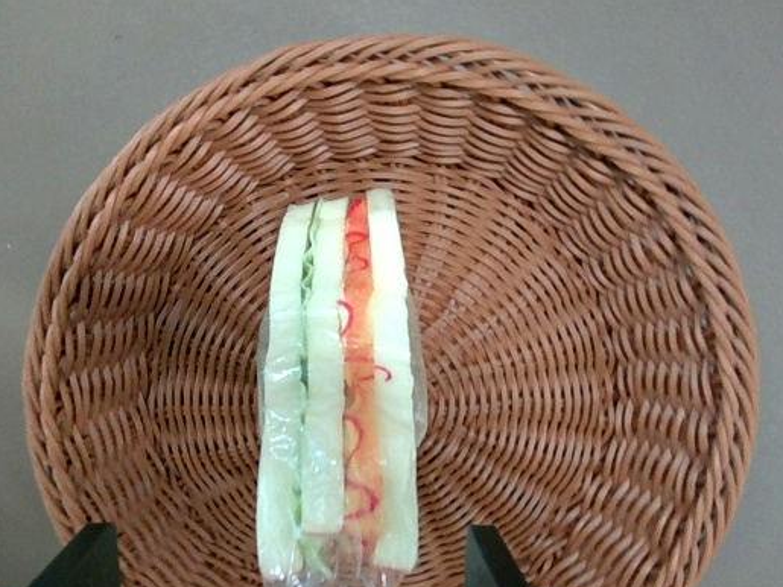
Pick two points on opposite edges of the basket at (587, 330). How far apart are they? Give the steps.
Actual size ≈ 28.7 cm
Edges: (25, 369), (756, 369)
Size in pixels = 756 - 25 = 731 px
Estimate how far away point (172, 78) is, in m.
0.266
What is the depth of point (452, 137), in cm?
23.9
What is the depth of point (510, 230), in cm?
26.0
